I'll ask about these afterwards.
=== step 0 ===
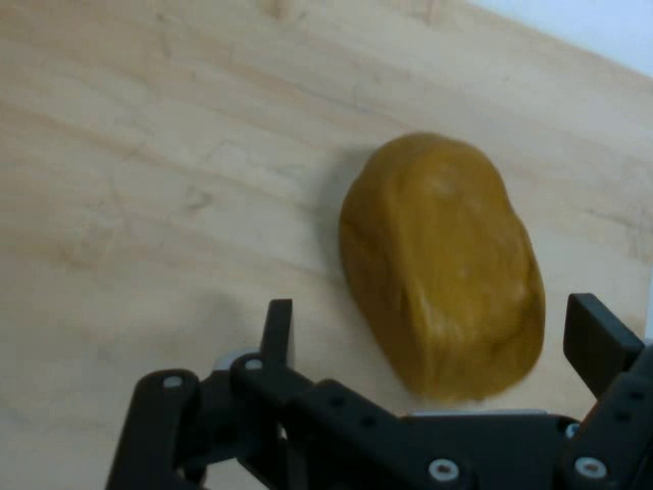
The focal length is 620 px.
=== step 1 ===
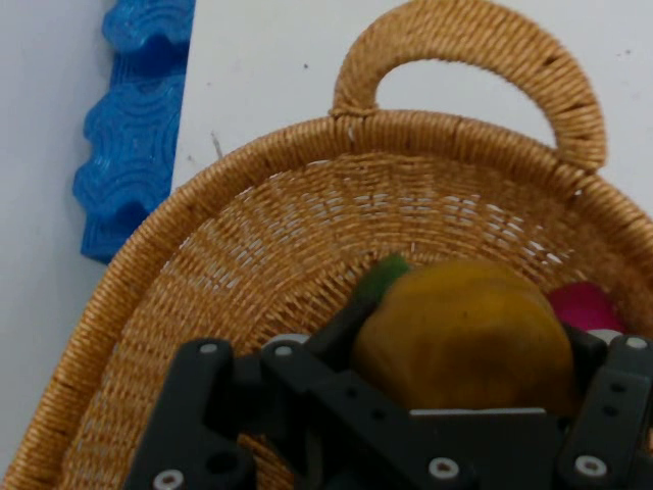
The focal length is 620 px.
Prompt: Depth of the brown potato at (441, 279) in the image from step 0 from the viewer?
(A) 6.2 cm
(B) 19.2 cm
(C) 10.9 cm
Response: B

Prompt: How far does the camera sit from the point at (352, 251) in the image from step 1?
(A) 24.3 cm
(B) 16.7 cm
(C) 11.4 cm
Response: A

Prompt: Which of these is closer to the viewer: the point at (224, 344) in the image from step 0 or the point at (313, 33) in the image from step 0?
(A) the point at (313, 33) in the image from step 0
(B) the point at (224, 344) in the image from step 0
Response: B

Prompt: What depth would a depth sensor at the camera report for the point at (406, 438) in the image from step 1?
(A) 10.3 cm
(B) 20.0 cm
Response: A

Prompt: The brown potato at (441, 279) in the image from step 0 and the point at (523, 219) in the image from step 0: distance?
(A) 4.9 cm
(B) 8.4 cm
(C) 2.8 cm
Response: B

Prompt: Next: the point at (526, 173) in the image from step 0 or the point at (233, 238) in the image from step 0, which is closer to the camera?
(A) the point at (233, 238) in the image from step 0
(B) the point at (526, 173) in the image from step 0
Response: A

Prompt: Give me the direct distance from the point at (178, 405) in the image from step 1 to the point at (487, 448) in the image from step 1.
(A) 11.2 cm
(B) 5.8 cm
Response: B

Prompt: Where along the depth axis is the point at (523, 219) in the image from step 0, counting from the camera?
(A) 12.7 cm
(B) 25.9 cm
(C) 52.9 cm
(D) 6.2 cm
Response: B

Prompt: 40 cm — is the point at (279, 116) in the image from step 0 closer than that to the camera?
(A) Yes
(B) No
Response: A

